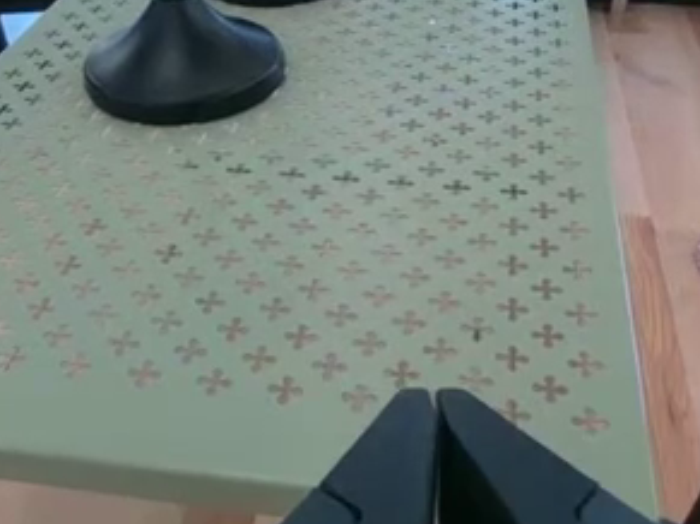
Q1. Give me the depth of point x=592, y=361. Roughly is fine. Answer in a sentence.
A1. Measured from the camera, point x=592, y=361 is 18 cm away.

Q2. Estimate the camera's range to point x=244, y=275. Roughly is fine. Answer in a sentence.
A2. Measured from the camera, point x=244, y=275 is 20 cm away.

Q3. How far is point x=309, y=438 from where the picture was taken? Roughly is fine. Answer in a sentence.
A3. The estimated depth of point x=309, y=438 from the camera is 17 cm.

